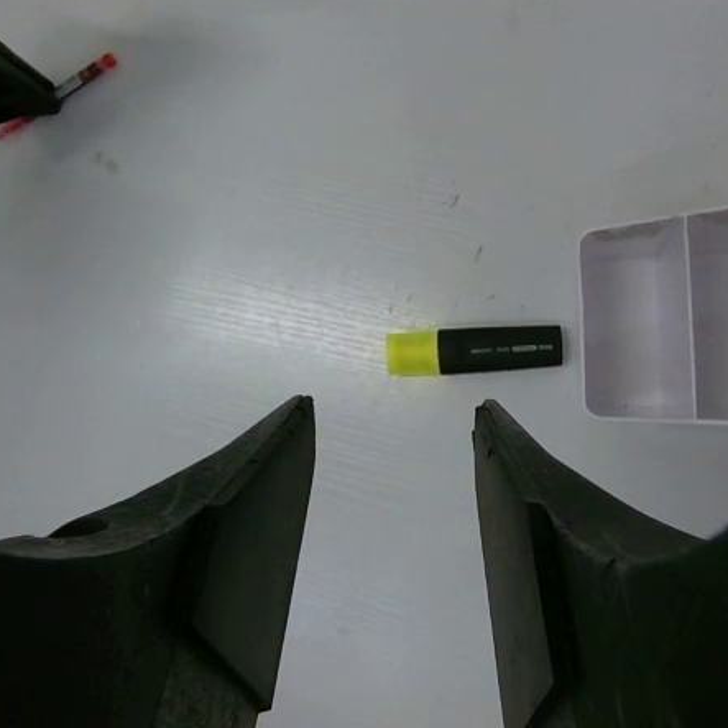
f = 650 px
Taking depth into account, the white divided container at pixel [707, 308] and the yellow-ended black highlighter at pixel [447, 350] are 15.0 cm apart.
The real width of the yellow-ended black highlighter is roughly 2.5 cm.
End to end, the yellow-ended black highlighter spans about 10.4 cm.
